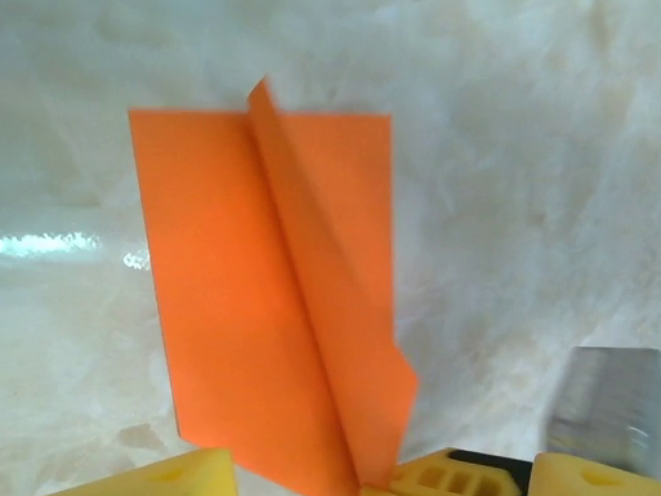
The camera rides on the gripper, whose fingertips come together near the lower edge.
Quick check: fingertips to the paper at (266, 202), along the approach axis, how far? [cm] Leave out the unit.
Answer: 9.6
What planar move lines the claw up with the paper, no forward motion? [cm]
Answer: left 3.9 / up 2.4
